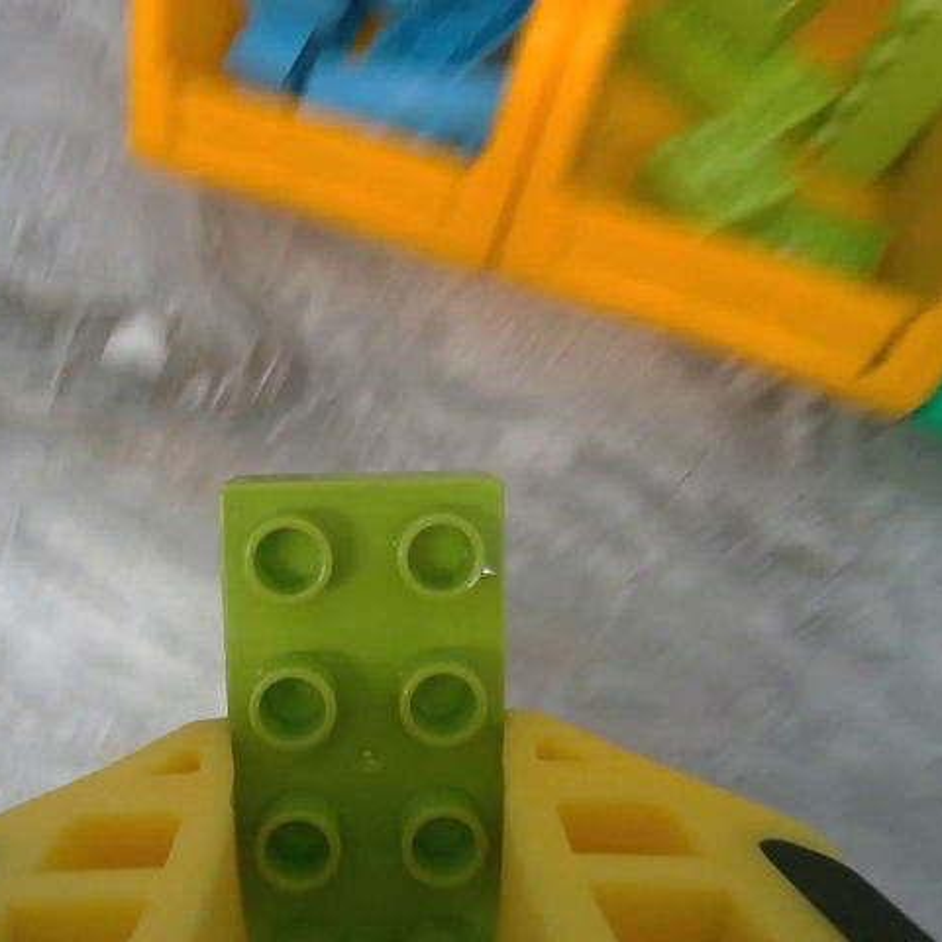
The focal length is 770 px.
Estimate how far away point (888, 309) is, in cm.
19.5
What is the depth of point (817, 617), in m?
0.217
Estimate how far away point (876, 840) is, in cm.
19.9
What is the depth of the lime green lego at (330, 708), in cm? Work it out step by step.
Actual size ~ 3.0 cm
Edge pixels: (230, 708), (503, 708)
Size in the image = 503 - 230 = 273 px
Depth = focal length * actual size / size in the image = 770 * 3.0 / 273 = 8.5 cm
